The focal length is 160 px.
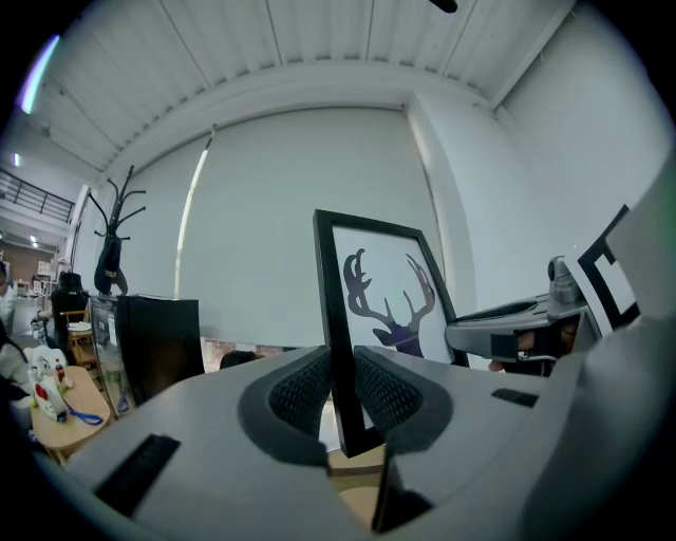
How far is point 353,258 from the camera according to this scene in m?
0.144

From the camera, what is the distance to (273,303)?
783 millimetres

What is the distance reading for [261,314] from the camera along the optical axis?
774 millimetres

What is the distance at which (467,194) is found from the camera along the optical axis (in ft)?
2.180

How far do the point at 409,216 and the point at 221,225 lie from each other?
1.144m

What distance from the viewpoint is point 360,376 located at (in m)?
0.094

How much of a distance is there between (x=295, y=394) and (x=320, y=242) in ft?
0.372

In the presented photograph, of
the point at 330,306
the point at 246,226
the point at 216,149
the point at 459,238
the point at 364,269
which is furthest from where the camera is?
the point at 216,149

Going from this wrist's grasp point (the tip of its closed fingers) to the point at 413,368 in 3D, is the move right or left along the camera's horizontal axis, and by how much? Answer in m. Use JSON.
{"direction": "right", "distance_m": 0.029}

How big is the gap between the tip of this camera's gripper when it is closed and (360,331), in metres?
0.016

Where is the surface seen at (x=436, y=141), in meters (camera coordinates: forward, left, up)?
(0.774, -0.622, 0.829)

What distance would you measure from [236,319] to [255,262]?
0.337m

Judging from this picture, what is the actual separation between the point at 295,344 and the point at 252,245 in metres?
0.587

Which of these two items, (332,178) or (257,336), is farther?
(332,178)

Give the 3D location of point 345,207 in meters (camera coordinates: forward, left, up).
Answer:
(0.861, -0.029, 0.345)

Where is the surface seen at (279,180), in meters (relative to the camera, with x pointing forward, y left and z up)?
(0.884, 0.382, 0.554)

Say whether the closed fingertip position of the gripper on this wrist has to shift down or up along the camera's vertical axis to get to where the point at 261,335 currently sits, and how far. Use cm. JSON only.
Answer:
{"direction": "down", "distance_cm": 30.1}

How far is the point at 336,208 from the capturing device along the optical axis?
0.859 m

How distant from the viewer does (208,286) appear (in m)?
0.789

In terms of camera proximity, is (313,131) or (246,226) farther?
(313,131)

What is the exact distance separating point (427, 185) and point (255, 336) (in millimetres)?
1375

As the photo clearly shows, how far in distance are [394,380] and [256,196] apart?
109.5 cm

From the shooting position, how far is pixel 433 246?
0.839 metres

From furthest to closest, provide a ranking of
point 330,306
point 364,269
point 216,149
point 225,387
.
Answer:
1. point 216,149
2. point 364,269
3. point 330,306
4. point 225,387

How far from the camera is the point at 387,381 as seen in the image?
71 mm

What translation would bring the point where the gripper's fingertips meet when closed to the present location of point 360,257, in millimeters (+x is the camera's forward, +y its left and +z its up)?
(37, -11, 64)
